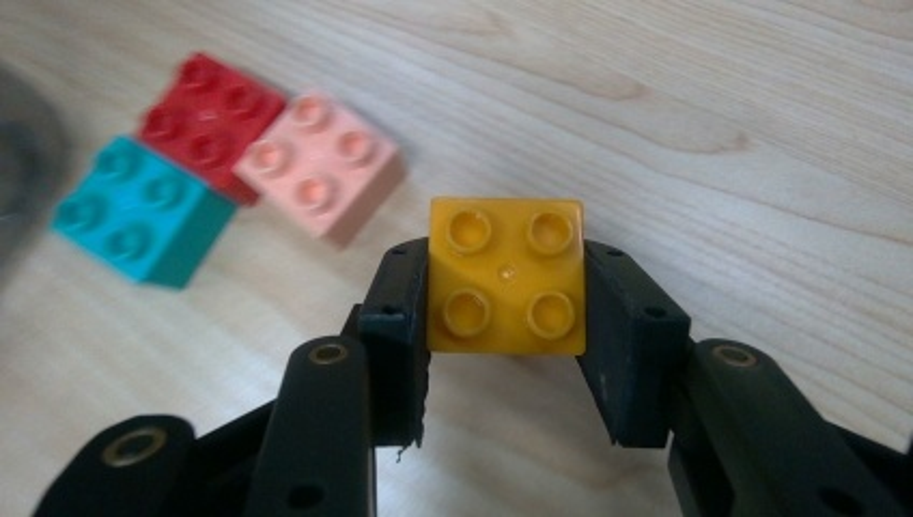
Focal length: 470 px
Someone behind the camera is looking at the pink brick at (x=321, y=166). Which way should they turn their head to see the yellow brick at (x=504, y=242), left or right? right
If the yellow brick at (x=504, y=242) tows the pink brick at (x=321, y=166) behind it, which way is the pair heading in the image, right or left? right
